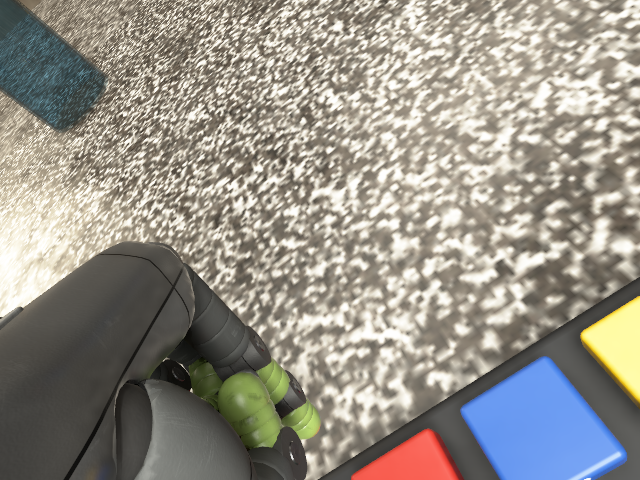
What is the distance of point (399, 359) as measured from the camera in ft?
0.829

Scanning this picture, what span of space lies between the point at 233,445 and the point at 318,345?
0.606ft

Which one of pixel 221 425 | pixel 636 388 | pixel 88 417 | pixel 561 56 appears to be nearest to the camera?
pixel 88 417

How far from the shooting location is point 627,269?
0.710 ft

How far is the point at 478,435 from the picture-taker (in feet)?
0.618

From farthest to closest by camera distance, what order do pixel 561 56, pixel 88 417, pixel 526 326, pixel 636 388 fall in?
pixel 561 56 > pixel 526 326 > pixel 636 388 > pixel 88 417

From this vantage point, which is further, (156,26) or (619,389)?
(156,26)

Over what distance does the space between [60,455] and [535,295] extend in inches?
8.61

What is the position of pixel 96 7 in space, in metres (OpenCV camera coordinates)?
(-0.479, -0.498, 0.994)

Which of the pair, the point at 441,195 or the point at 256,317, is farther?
the point at 256,317

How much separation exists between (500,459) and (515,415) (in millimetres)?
18

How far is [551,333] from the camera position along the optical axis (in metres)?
0.211

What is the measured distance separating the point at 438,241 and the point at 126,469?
0.223 meters

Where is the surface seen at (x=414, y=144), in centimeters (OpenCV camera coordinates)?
(6.6, -6.7, 32.4)

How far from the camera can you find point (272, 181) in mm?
386

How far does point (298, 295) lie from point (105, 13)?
2.931ft

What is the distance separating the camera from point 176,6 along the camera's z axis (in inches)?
28.66

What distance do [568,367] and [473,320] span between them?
0.052 m

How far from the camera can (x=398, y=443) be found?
0.219 meters

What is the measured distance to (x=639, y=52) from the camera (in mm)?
268

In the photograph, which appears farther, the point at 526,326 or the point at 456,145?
the point at 456,145

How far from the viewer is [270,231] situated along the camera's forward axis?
14.07 inches

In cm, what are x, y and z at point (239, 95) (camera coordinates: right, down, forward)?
(-8.4, -15.2, 48.6)
